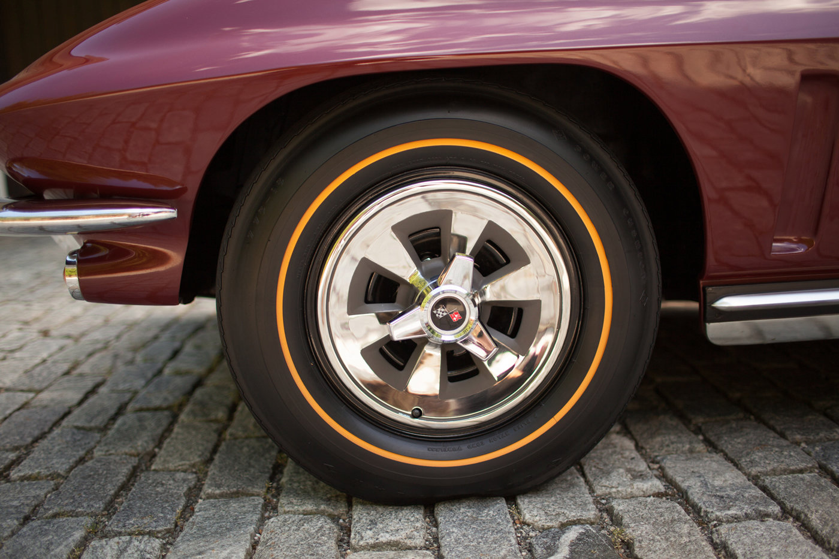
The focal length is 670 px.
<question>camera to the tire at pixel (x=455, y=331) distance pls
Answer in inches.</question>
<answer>The camera is 40.3 inches from the tire at pixel (x=455, y=331).</answer>
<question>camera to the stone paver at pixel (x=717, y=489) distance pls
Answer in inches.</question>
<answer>The camera is 41.7 inches from the stone paver at pixel (x=717, y=489).</answer>
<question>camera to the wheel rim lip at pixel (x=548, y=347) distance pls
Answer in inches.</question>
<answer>The camera is 40.8 inches from the wheel rim lip at pixel (x=548, y=347).</answer>
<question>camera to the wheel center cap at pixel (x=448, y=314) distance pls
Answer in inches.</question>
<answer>The camera is 40.1 inches from the wheel center cap at pixel (x=448, y=314).</answer>
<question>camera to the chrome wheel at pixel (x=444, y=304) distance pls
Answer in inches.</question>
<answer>The camera is 40.1 inches from the chrome wheel at pixel (x=444, y=304).</answer>
